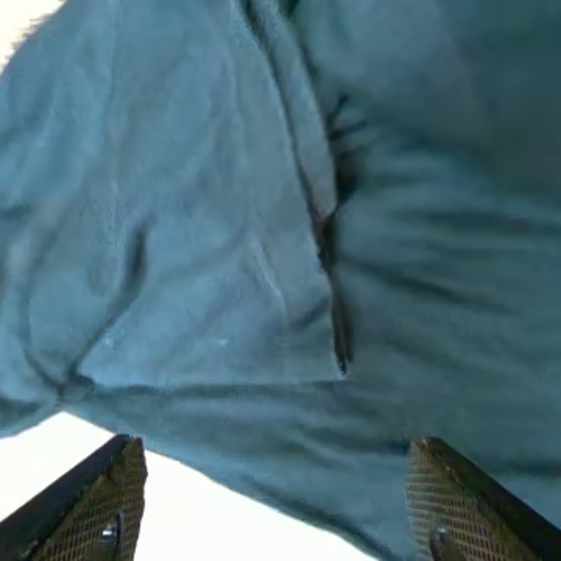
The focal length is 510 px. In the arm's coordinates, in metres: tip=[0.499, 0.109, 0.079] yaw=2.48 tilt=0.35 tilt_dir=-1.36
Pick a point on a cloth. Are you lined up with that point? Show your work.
Cloth: pixel (404, 234)
Where the gripper would land: (344, 328)
Error right in the image: about 0.019 m
Error up in the image: about 0.034 m
Image right, in the arm's axes = (cos(yaw), sin(yaw)) = (cos(2.48), sin(2.48)) = (-0.789, 0.614)
Image up, in the arm's axes = (-sin(yaw), cos(yaw)) = (-0.614, -0.789)
Move = error right * image right + error up * image up = 0.019 * (-0.789, 0.614) + 0.034 * (-0.614, -0.789) = (-0.036, -0.015) m
Goal = tip + move = (0.499, 0.109) + (-0.036, -0.015) = (0.463, 0.094) m
Distance to move = sqrt((-0.036)^2 + (-0.015)^2) = 0.039 m
Lined up (within 0.02 m)? 0.039 >= 0.02, so no
